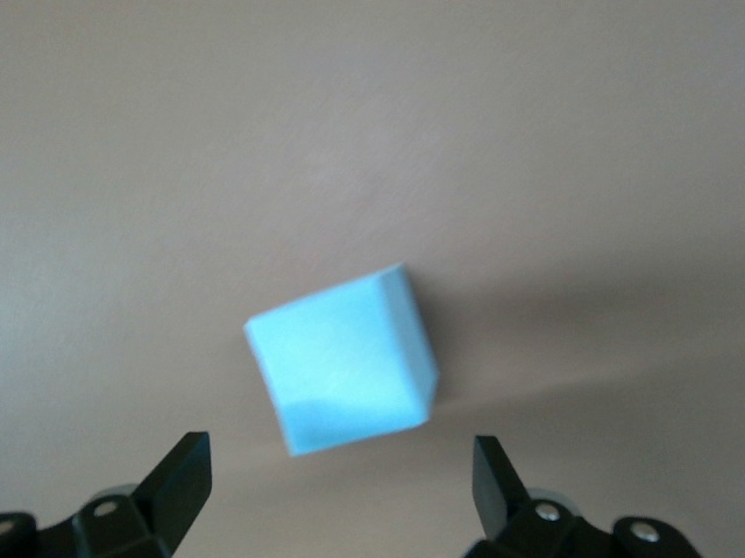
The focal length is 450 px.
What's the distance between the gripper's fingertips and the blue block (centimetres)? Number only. 3.3
